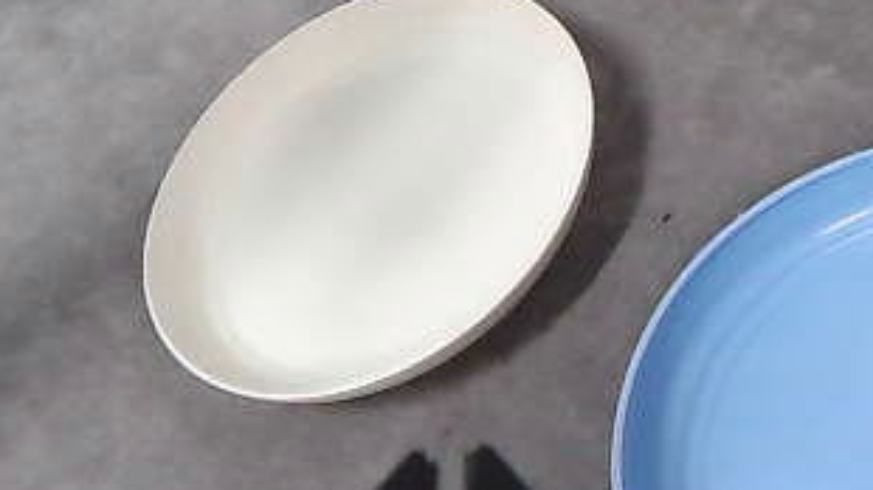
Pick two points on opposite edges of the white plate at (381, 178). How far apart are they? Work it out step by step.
Actual size ≈ 19.6 cm
Edges: (194, 371), (551, 14)
Size in pixels = sqrt((551 - 194)^2 + (371 - 14)^2) = 505 px
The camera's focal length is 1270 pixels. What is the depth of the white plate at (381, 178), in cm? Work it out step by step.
Distance = focal length * actual size / size in pixels = 1270 * 19.6 / 505 = 49.3 cm
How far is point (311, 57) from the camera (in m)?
0.569
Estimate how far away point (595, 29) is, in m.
0.525
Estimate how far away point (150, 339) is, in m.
0.539
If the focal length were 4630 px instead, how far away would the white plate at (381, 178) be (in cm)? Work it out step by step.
Distance = focal length * actual size / size in pixels = 4630 * 19.6 / 505 = 179.7 cm
